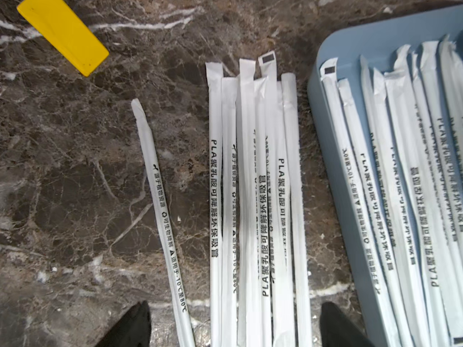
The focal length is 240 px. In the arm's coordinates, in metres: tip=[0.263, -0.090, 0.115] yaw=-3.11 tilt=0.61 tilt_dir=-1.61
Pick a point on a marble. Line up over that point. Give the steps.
Marble: pixel (24, 244)
Spot straight below the gripper: (223, 261)
Offset right in the image ~ -0.159 m
Offset up in the image ~ 0.014 m
Image right, in the arm's axes = (cos(yaw), sin(yaw)) = (cos(-3.11), sin(-3.11)) = (-1.000, -0.032)
Image up, in the arm's axes = (-sin(yaw), cos(yaw)) = (0.032, -1.000)
Move = offset right * image right + offset up * image up = -0.159 * (-1.000, -0.032) + 0.014 * (0.032, -1.000) = (0.159, -0.009) m
New position = tip + move = (0.263, -0.090) + (0.159, -0.009) = (0.422, -0.099) m
Length of the move = sqrt(0.159**2 + (-0.009)**2) = 0.159 m
Lined up to begin with (within 0.02 m)? 0.159 >= 0.02, so no
